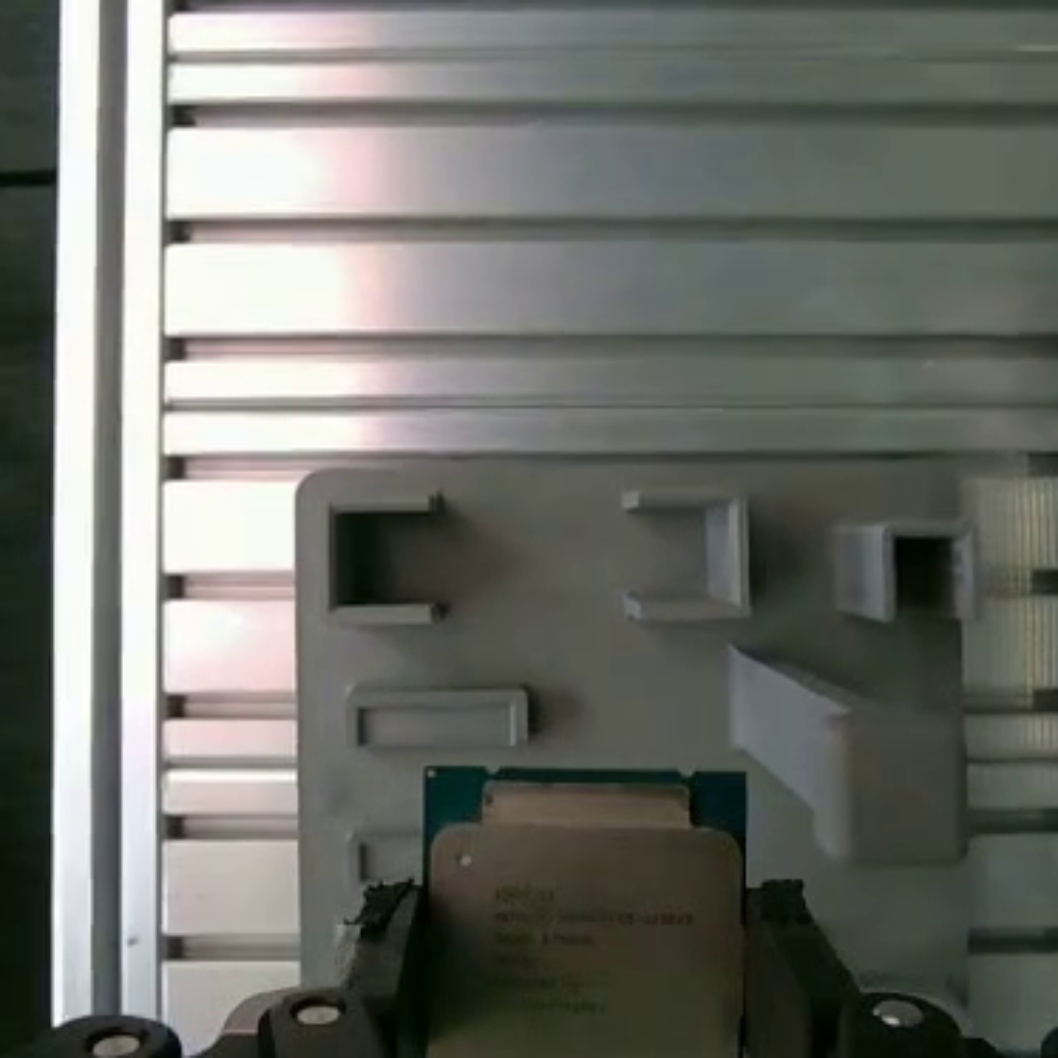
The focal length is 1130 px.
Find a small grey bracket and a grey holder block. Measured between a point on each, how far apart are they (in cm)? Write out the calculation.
Small grey bracket: at (724, 511), depth ≈ 33.9 cm
Grey holder block: at (894, 568), depth ≈ 36.0 cm
Gap in the image plane ≈ 6.2 cm
Depth gap = 36.0 − 33.9 = 2.1 cm
Distance = √(gap in the image plane² + depth gap²) = √(6.2² + 2.1²) = 6.5 cm
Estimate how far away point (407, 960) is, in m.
0.133
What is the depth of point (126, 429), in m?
0.377
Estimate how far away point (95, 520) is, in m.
0.374
